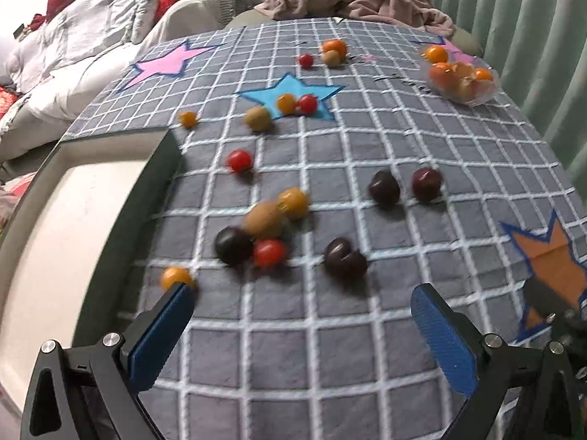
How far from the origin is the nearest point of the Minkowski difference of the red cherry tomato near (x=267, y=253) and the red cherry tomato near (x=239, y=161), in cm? 7cm
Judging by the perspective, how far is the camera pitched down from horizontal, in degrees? 57 degrees
